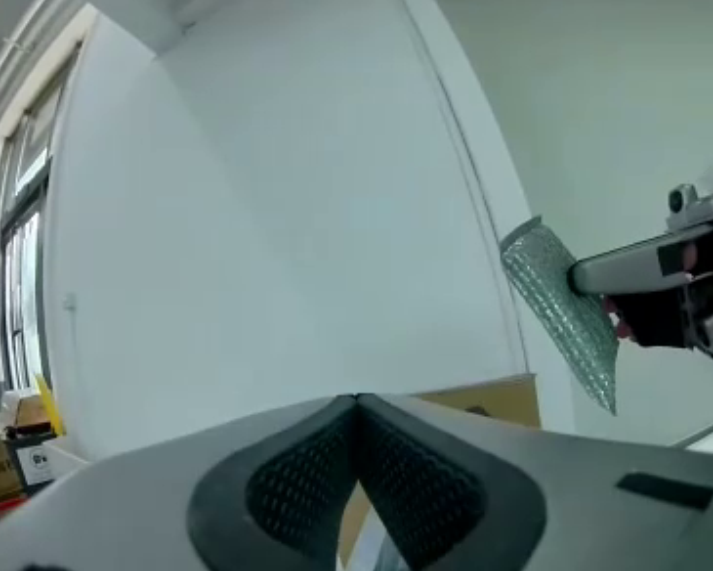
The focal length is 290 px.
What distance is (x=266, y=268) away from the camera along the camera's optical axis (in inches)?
34.67

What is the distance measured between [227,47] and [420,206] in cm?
110.4

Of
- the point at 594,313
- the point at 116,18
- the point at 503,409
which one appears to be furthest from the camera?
the point at 116,18

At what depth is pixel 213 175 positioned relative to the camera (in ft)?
3.128

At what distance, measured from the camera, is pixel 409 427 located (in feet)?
0.278

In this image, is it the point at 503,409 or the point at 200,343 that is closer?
the point at 503,409

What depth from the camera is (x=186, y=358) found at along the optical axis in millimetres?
960

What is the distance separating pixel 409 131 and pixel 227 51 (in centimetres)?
91.2

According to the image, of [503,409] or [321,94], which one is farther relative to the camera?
[321,94]

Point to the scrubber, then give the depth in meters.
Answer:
(563, 313), 0.176 meters

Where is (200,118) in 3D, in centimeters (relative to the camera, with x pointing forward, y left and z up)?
(98.6, 63.2, 66.4)

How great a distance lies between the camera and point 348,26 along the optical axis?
83.1 centimetres

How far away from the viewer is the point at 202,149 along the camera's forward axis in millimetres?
975

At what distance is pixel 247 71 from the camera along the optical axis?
93.2 cm

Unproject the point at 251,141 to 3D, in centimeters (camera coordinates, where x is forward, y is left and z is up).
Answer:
(91.3, 36.7, 49.5)

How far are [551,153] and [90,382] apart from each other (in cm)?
223.4

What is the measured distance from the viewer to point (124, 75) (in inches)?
46.79

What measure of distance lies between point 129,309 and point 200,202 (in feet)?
1.889
